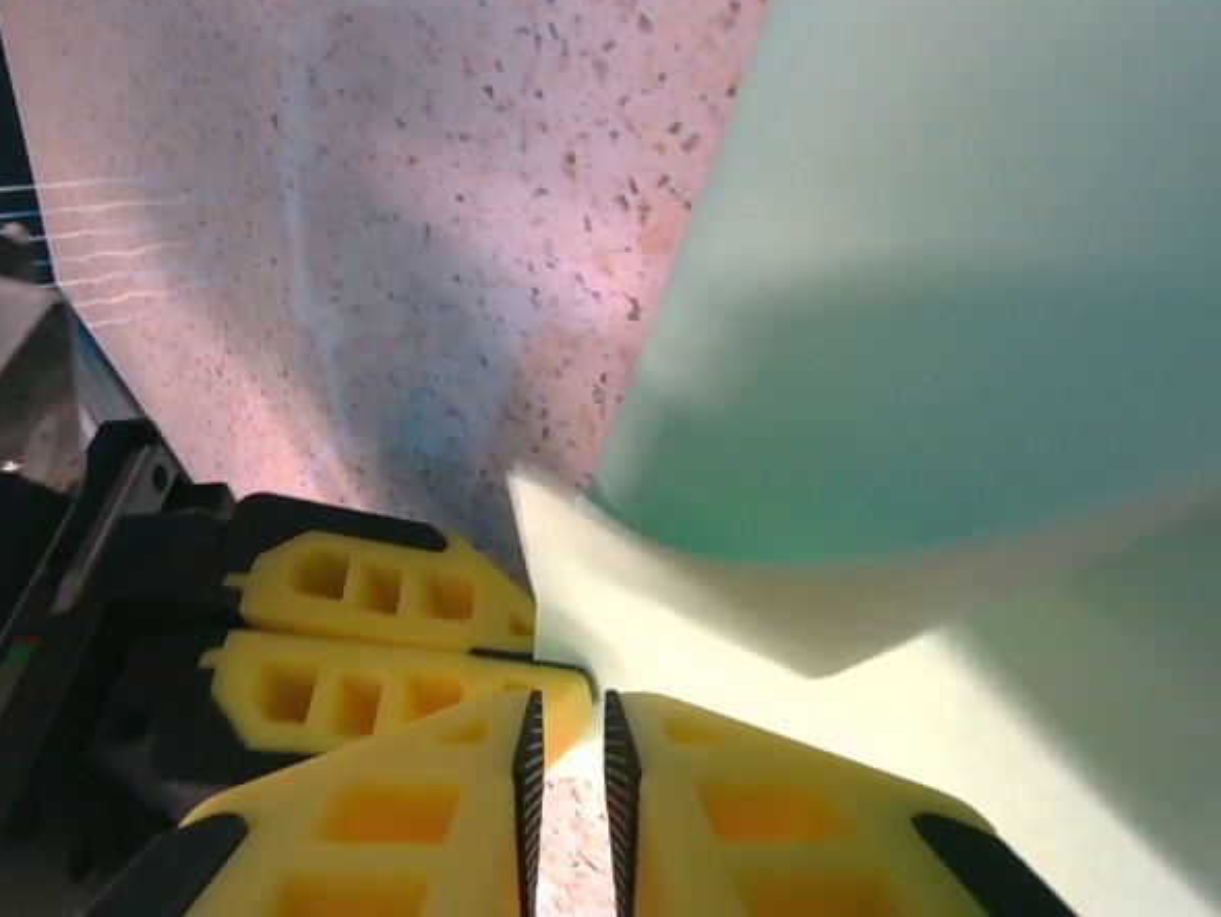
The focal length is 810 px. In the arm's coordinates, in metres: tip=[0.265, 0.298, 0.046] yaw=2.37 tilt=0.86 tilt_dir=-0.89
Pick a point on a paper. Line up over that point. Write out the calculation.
Paper: pixel (973, 234)
Going straight down, the gripper lands at: (774, 605)
Gap right in the image: about 0.020 m
Gap up in the image: about 0.054 m
Image right, in the arm's axes = (cos(yaw), sin(yaw)) = (cos(2.37), sin(2.37)) = (-0.717, 0.697)
Image up, in the arm's axes = (-sin(yaw), cos(yaw)) = (-0.697, -0.717)
Move = gap right * image right + gap up * image up = 0.020 * (-0.717, 0.697) + 0.054 * (-0.697, -0.717) = (-0.052, -0.025) m
New position = tip + move = (0.265, 0.298) + (-0.052, -0.025) = (0.213, 0.273) m
Distance to move = sqrt((-0.052)^2 + (-0.025)^2) = 0.058 m
Lined up already (within 0.02 m)? 0.058 >= 0.02, so no
